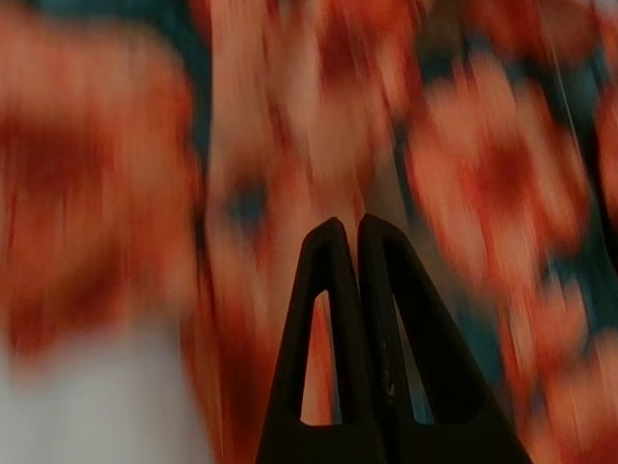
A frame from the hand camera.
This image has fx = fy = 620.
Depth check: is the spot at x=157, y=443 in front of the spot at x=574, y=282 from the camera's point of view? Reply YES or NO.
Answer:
YES
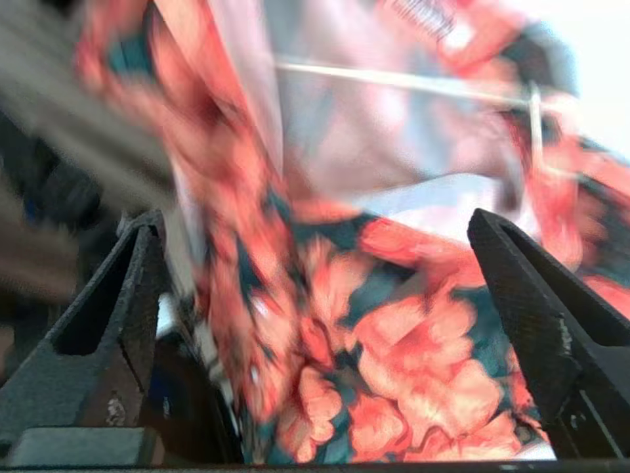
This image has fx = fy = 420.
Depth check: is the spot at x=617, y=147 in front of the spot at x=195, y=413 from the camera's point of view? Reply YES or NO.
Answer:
YES
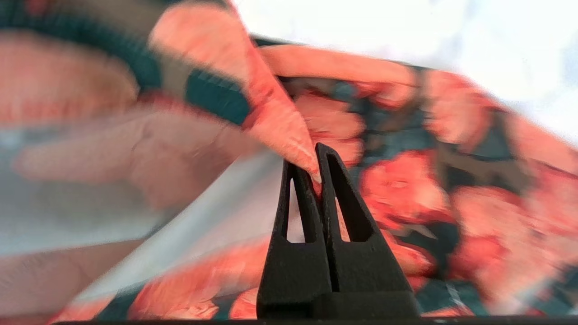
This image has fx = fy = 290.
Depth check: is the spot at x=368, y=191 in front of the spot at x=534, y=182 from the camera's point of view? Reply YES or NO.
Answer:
NO
